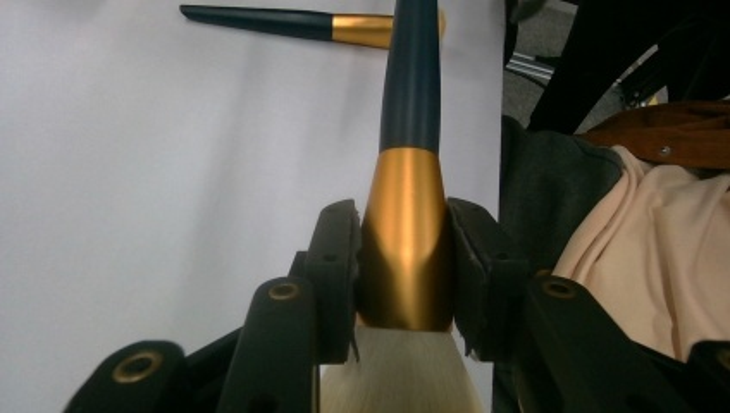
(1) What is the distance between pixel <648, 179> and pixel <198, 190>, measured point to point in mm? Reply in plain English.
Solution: Around 331 mm.
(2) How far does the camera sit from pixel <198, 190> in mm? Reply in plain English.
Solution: About 200 mm.
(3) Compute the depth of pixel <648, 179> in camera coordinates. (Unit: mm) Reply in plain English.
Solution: About 297 mm.
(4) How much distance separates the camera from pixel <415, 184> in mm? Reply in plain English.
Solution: It's about 80 mm away.
